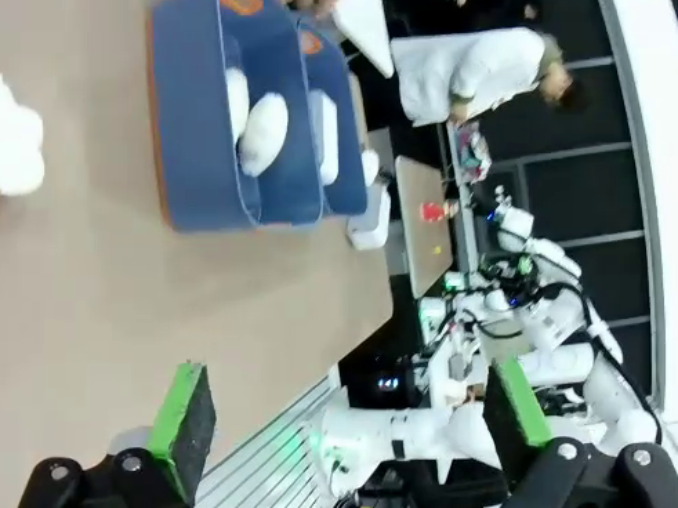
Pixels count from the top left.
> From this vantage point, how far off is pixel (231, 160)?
42.9 centimeters.
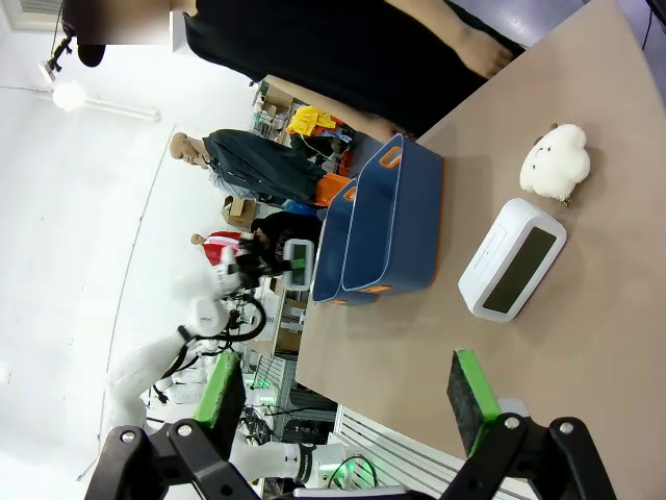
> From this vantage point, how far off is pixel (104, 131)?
438.8 centimeters.
